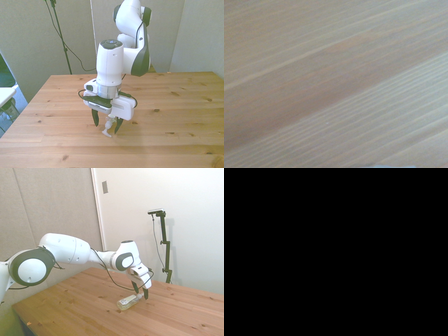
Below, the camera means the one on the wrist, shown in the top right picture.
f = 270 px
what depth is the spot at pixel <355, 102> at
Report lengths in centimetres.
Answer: 16.7 cm
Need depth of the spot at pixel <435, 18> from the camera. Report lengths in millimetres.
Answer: 182 mm
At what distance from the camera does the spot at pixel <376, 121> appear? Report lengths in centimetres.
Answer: 16.6 cm
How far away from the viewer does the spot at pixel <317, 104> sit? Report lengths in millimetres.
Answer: 166 mm
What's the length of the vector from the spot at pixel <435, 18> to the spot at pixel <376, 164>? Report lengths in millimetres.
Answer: 102 mm
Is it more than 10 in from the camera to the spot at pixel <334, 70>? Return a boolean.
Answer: false
